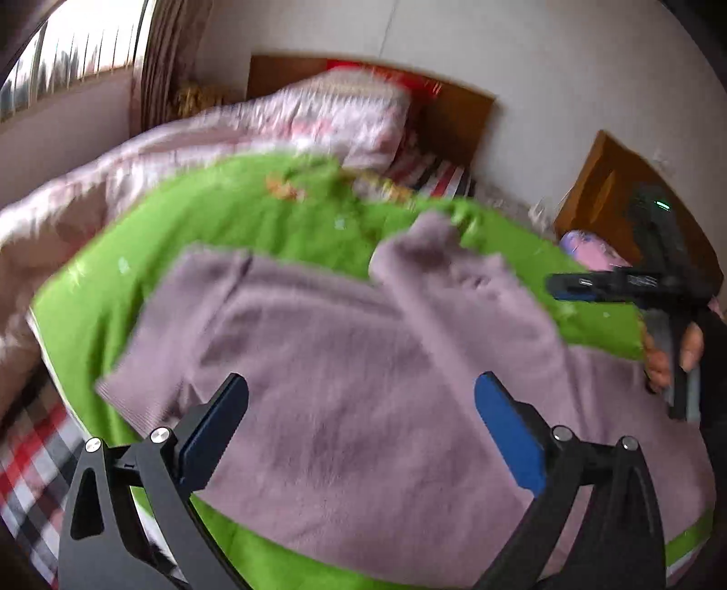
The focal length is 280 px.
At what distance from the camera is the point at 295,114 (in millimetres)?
975

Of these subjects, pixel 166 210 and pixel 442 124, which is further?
pixel 442 124

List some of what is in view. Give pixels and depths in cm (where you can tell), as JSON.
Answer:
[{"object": "wooden headboard", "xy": [455, 118], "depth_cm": 118.9}, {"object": "pink quilt", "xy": [182, 145], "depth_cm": 68.2}, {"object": "wooden nightstand", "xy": [605, 191]}, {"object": "plaid sheet", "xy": [27, 463]}, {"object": "green blanket", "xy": [282, 218], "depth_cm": 23.2}]

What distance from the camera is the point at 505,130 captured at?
3.795ft

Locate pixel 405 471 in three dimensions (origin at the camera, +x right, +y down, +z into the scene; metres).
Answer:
(0.023, 0.089, 0.125)

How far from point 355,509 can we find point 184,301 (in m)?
0.165

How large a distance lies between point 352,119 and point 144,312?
3.402 ft

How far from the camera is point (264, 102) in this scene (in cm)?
99.8

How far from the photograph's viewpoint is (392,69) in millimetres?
1112

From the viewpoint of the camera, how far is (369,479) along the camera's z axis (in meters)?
0.121

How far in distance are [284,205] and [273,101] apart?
1.151m

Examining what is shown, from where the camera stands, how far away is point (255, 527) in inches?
3.79

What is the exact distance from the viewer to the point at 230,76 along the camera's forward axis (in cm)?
133.0

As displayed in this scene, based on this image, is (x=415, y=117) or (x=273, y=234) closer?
(x=273, y=234)

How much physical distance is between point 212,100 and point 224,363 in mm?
1772

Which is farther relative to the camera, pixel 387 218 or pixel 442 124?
pixel 442 124

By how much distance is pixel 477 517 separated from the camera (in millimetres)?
109

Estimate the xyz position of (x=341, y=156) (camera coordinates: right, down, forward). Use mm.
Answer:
(-62, -434, 778)
